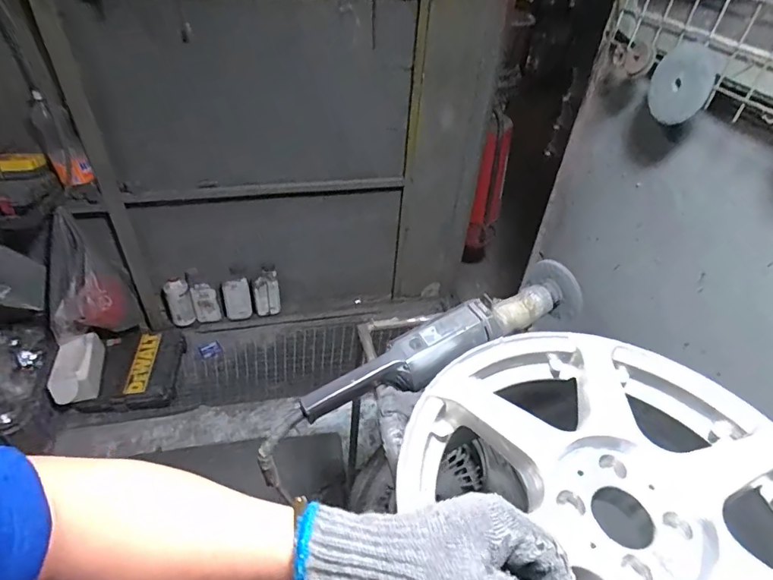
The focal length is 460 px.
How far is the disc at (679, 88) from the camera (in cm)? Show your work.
Opposite edges: (704, 45), (658, 122)
Actual size: about 14.2 cm
Apparent size = sqrt((704 - 658)^2 + (122 - 45)^2) = 90 px
Depth = focal length * actual size / apparent size = 460 * 14.2 / 90 = 72.6 cm
